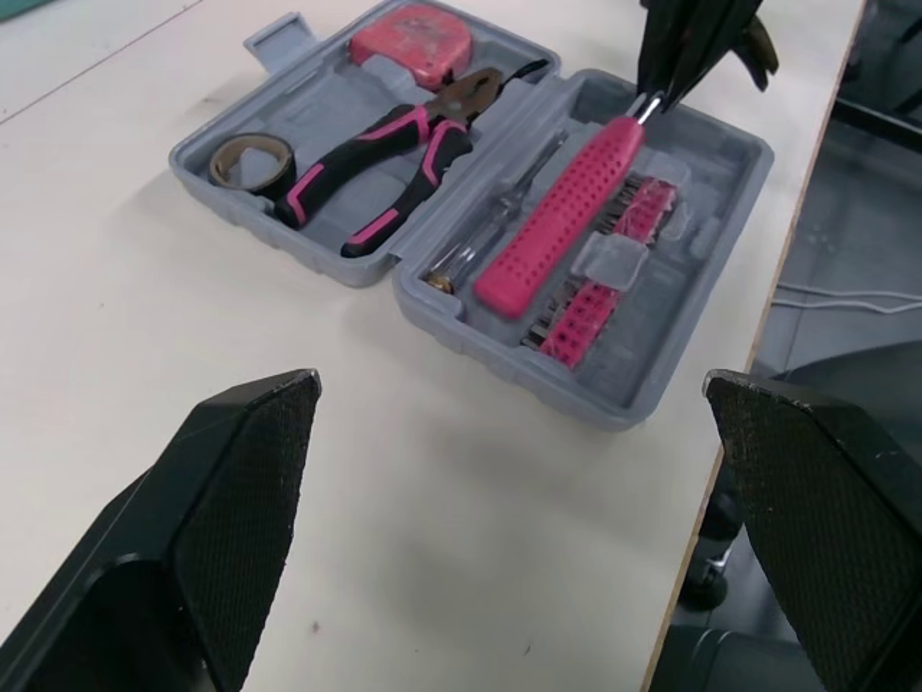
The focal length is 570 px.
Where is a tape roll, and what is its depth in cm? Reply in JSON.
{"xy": [242, 154], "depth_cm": 28.4}
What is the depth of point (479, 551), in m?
0.201
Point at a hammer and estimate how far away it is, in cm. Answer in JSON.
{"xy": [569, 203], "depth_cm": 26.0}
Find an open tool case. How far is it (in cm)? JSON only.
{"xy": [281, 32], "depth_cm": 30.7}
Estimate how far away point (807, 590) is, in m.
0.074
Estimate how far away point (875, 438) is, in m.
0.069
